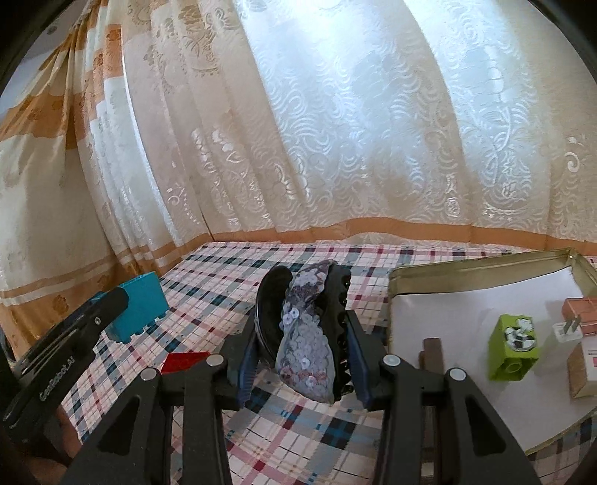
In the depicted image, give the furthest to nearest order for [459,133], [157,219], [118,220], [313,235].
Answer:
[118,220] → [157,219] → [313,235] → [459,133]

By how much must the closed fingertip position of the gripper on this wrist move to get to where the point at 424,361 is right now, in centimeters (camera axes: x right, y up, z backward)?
(9.3, -4.3, -1.4)

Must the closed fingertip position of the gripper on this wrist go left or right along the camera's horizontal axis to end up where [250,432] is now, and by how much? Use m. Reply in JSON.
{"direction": "left", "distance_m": 0.045}

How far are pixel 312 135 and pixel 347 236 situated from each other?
0.186m

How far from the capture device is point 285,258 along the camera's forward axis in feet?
1.361

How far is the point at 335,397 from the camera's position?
8.5 cm

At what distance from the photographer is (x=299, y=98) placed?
0.286m

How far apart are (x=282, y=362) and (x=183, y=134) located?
1.779ft

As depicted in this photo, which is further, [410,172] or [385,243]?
[385,243]

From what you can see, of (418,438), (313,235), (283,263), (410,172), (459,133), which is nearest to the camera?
(418,438)

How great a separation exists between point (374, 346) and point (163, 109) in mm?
633

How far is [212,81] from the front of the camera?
32.5cm

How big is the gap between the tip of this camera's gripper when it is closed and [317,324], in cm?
3.8

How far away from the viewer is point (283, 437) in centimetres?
14.4

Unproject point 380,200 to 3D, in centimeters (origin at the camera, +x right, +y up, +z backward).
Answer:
(13.0, 9.3, -35.4)

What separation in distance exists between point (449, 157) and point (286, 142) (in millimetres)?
245

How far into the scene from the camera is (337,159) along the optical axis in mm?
341

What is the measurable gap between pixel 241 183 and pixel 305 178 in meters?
0.153

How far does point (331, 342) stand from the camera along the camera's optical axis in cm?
8.9

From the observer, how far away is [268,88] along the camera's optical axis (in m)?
0.282

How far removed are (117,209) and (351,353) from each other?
1093 mm

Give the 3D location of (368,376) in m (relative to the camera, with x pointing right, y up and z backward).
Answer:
(0.023, -0.041, -0.069)

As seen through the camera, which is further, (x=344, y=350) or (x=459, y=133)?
(x=459, y=133)

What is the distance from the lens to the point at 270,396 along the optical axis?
0.185m

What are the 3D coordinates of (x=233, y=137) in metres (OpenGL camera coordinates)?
(-0.132, 0.236, -0.394)

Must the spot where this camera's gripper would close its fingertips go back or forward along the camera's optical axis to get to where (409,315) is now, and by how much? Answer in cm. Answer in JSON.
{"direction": "forward", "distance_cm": 8.2}

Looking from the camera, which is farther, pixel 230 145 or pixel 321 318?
pixel 230 145
